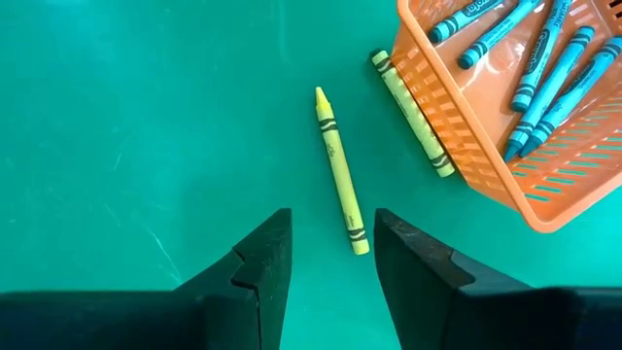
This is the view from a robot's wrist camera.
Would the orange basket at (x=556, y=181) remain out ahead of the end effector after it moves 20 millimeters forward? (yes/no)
yes

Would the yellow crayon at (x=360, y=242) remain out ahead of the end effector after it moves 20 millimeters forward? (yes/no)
yes

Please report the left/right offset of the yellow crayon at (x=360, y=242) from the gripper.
Around 1.7 centimeters to the right.

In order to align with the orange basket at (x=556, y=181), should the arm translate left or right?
From what I can see, right.

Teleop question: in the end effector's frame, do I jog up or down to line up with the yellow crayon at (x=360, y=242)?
Move down.

